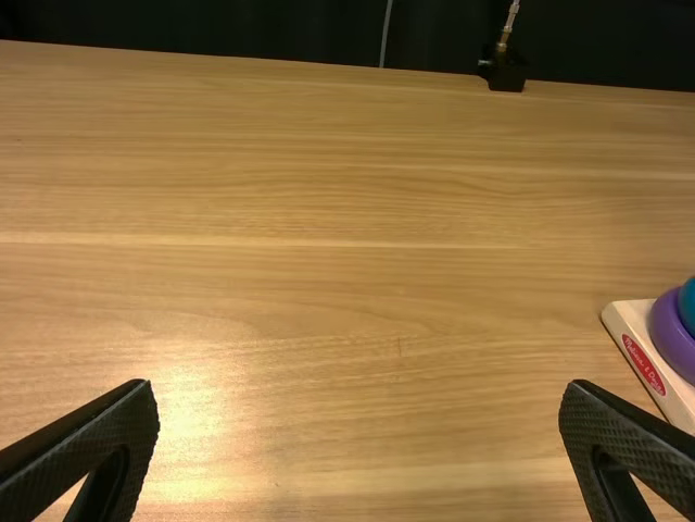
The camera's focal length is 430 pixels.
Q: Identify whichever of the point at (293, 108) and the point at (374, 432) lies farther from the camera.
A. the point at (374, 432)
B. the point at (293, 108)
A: B
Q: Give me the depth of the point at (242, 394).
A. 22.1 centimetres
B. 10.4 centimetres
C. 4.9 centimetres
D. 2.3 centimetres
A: A
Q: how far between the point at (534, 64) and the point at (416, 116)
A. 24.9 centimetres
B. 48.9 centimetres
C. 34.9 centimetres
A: A
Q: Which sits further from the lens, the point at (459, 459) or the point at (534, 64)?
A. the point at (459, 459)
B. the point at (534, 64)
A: B
